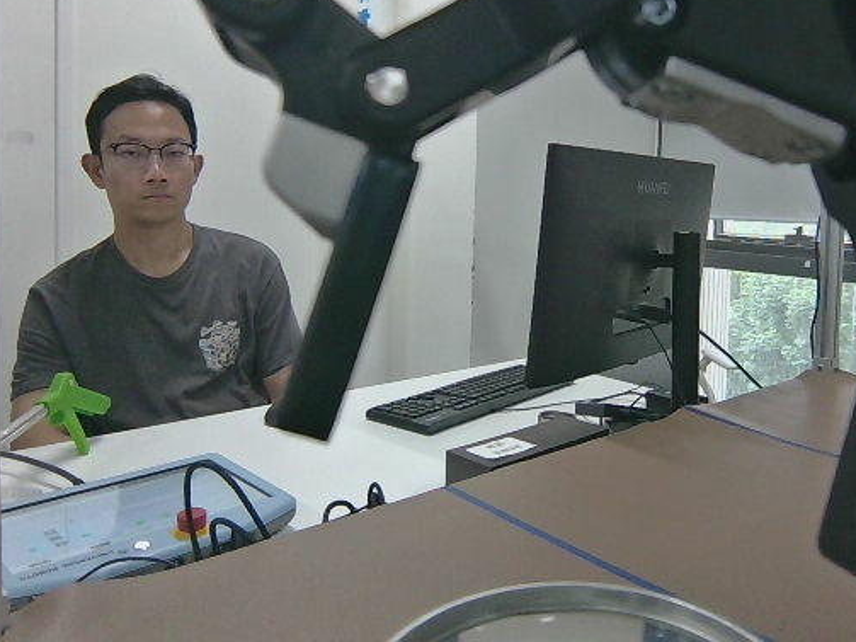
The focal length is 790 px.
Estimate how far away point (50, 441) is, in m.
1.15
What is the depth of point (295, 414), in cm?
10.8
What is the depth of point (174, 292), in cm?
143.5
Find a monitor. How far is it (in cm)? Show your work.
Location: (625, 217)
Endpoints: (612, 369), (634, 155)
Span in the image = sqrt((634 - 612)^2 + (369 - 155)^2) = 215 px
True span ≈ 31.6 cm
Distance = focal length * true span / span in the image = 790 * 31.6 / 215 = 116.1 cm
